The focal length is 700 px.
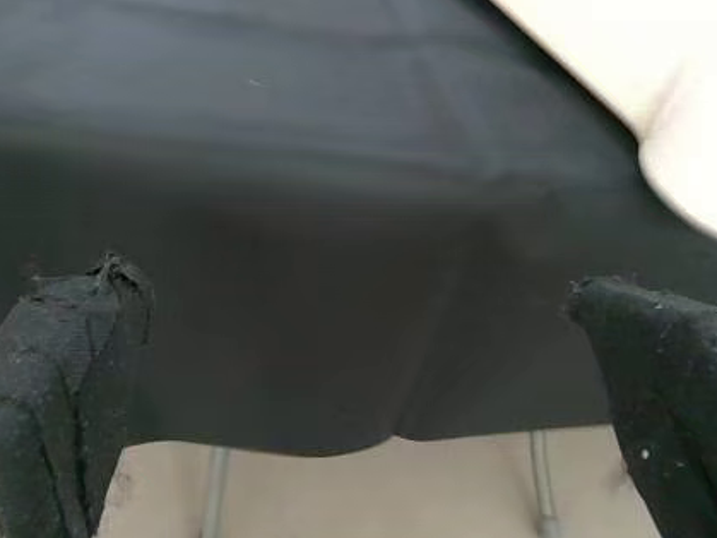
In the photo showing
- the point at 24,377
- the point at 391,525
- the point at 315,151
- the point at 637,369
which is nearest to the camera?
the point at 24,377

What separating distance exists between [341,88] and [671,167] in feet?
0.356

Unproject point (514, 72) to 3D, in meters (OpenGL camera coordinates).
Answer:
(0.060, 0.075, -0.266)

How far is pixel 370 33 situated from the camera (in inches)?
10.07

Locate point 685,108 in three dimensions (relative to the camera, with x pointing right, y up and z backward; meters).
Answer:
(0.102, 0.050, -0.219)

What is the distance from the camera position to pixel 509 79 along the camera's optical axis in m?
0.261

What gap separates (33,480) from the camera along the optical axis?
6.5cm

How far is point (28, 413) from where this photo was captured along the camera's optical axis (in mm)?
64

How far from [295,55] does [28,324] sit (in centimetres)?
17.5

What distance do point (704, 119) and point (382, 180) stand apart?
99 millimetres

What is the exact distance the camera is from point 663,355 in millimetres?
84

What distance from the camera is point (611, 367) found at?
9.7cm

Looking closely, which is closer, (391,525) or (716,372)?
(716,372)

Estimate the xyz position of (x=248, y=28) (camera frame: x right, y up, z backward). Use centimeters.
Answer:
(-3.8, 8.4, -23.6)

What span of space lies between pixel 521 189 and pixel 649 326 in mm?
138

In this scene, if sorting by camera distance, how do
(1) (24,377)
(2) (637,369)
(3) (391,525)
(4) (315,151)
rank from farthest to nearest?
(3) (391,525) > (4) (315,151) > (2) (637,369) > (1) (24,377)

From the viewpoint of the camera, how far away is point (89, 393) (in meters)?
0.075

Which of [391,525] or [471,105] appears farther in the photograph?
[391,525]

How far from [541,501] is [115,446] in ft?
3.074

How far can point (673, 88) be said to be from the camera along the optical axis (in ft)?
0.770

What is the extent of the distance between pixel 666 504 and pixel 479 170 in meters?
0.148

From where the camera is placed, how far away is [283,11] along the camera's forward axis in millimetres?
250
